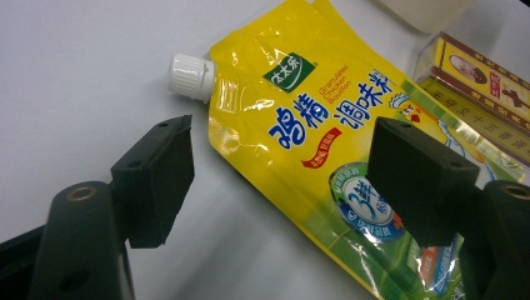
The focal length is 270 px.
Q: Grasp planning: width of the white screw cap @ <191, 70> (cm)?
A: Approximately 2.0 centimetres.
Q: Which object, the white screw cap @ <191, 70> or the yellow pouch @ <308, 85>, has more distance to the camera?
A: The yellow pouch.
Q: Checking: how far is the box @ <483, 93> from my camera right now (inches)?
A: Approximately 7.6 inches.
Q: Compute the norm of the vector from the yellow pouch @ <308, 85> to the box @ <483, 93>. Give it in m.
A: Approximately 0.133 metres.
